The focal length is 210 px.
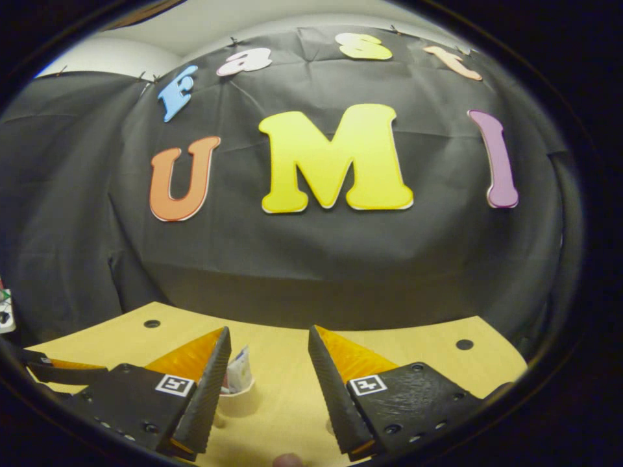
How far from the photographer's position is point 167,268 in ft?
1.637

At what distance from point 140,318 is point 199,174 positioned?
520mm

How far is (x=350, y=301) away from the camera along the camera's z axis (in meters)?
0.446

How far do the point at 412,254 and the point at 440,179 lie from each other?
0.209m

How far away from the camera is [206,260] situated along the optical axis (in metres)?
0.484

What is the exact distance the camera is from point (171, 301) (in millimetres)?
520

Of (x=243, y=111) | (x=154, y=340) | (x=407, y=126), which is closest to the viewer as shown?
(x=154, y=340)

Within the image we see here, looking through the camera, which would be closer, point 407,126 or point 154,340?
point 154,340

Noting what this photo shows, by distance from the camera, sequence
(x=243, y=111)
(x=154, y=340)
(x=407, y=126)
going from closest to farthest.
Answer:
1. (x=154, y=340)
2. (x=407, y=126)
3. (x=243, y=111)

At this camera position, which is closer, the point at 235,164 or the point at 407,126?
the point at 407,126

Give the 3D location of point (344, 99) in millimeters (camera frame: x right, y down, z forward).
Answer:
(109, -404, 444)

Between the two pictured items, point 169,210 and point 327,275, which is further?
point 169,210

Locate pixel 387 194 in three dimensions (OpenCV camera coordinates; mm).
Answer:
(169, -95, 432)

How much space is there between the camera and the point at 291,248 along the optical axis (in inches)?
18.31

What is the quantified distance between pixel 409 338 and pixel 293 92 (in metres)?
0.793

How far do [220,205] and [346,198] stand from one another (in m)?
0.312

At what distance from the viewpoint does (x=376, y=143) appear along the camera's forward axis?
43.3 centimetres

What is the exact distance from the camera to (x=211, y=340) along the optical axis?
0.107m

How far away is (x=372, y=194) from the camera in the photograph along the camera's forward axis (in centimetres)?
43.8

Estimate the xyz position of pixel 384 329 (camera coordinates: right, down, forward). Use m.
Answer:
(0.197, 0.269, 0.453)

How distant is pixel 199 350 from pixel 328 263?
0.371 m

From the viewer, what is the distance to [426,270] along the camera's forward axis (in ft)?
1.363

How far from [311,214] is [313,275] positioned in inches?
6.05
